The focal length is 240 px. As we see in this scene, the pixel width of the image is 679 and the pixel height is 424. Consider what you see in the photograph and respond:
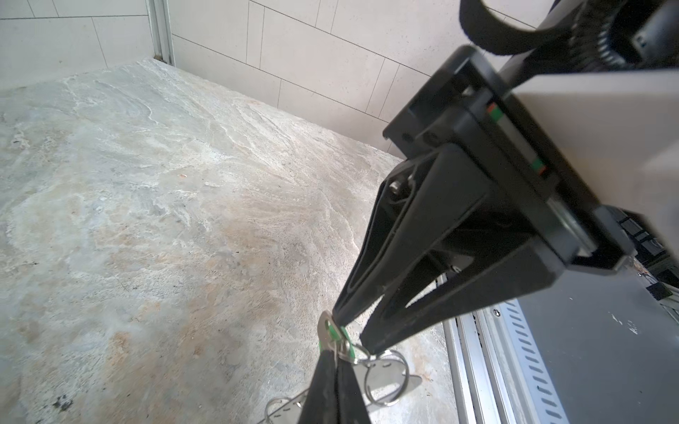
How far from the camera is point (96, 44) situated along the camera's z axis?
0.49 meters

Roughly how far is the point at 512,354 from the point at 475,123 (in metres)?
0.35

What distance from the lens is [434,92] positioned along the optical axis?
3.50 inches

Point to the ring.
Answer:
[386,378]

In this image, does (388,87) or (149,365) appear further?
(388,87)

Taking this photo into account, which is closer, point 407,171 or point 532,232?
point 532,232

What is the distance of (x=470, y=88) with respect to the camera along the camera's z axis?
0.09m

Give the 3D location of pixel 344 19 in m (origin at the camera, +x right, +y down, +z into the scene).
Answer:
(0.037, -0.431, 0.533)

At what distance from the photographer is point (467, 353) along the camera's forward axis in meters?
0.29

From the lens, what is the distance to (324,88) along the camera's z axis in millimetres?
623

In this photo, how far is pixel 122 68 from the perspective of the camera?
51.4 centimetres

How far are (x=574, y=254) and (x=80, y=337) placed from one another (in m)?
0.32

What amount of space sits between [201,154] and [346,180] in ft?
0.86

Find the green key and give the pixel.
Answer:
[347,339]

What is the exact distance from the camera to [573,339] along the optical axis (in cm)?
35.1

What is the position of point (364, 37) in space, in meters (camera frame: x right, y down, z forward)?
(0.084, -0.402, 0.545)

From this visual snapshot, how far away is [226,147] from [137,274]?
0.26 meters

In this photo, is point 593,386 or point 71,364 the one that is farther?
point 593,386

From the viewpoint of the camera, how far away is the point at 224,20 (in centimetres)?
57.6
